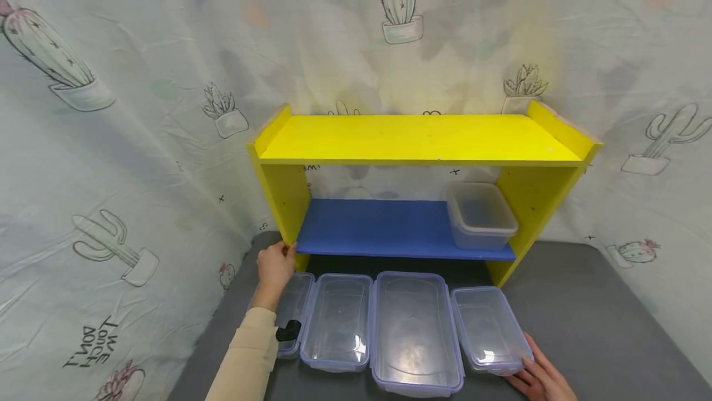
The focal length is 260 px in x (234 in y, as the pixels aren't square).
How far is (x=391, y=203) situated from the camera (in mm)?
708

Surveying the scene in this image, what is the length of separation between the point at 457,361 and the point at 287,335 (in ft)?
1.006

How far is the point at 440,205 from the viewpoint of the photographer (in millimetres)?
702

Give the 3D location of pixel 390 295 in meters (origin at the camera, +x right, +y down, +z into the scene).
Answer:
(0.066, 0.227, 0.557)

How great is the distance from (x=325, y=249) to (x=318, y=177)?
224 mm

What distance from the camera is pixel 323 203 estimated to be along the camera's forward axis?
716mm

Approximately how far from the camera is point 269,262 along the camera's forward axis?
514 millimetres

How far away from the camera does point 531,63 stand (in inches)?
18.38

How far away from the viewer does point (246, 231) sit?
76.5cm

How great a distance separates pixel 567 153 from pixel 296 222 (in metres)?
0.541

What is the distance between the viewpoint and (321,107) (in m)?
0.549

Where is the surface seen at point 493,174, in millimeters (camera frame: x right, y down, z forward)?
(331, -72, 641)

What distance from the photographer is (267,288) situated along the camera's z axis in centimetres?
48.4

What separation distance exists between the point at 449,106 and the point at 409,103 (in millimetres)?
82

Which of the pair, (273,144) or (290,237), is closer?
(273,144)

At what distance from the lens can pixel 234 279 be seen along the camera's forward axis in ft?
2.292

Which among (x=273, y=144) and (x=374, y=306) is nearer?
(x=273, y=144)

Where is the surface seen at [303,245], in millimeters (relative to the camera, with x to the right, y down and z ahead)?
(-128, 115, 594)

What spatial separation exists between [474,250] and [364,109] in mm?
415

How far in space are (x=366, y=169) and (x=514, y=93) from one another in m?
0.356
